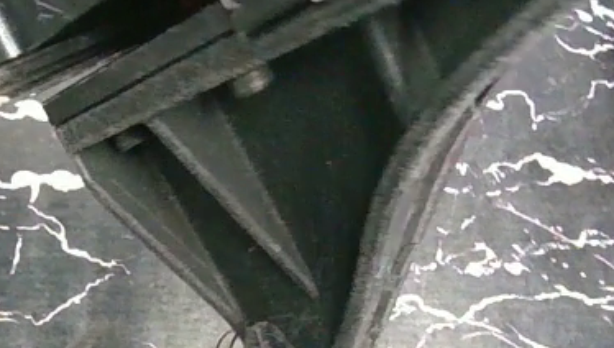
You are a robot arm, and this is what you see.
Give me the depth of the point at (107, 59).

About 115 mm.

Give me the depth of the point at (123, 347).

About 269 mm.

Give me the depth of the point at (562, 166).

About 395 mm.

Give me the depth of the point at (179, 325).

About 282 mm.

Give me the depth of the point at (600, 163).

About 406 mm.

Give me the depth of the point at (396, 202).

About 108 mm.

What depth does the camera see the point at (460, 35) at?

90 mm from the camera.

how far between the point at (460, 35) and the point at (107, 59)

The distance is about 56 mm.

